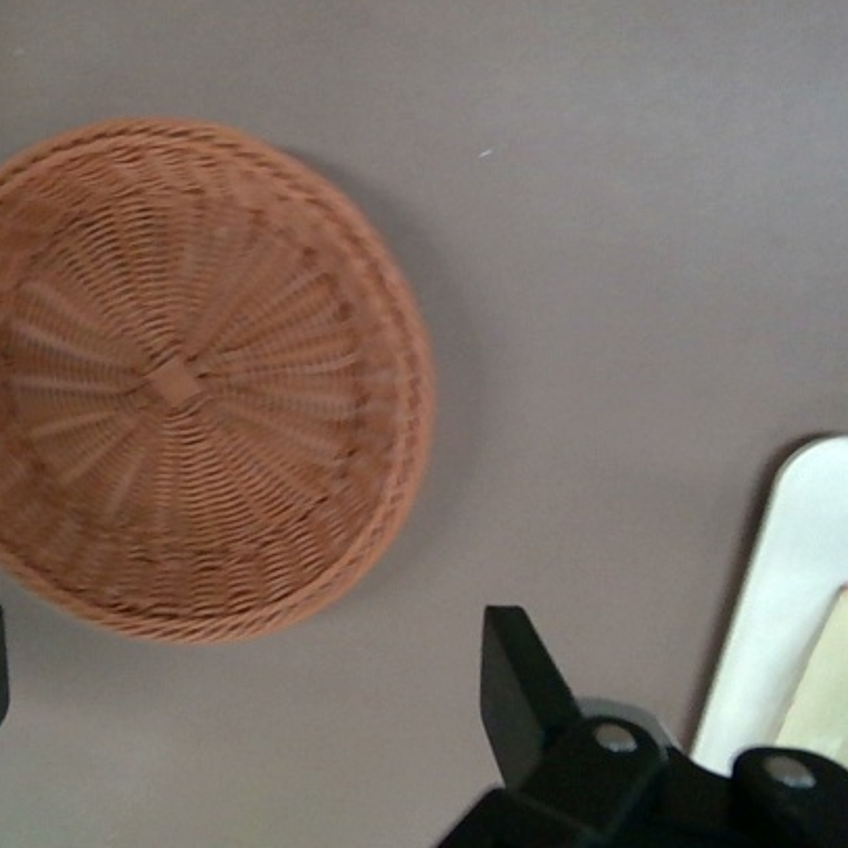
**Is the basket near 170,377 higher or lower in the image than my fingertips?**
higher

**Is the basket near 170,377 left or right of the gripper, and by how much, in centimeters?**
left by 6.7

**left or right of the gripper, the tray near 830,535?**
right

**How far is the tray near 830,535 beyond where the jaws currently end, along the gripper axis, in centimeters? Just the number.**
27.6

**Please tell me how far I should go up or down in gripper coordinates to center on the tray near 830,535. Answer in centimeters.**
down by 9.5

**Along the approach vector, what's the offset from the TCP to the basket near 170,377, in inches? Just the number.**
12.1

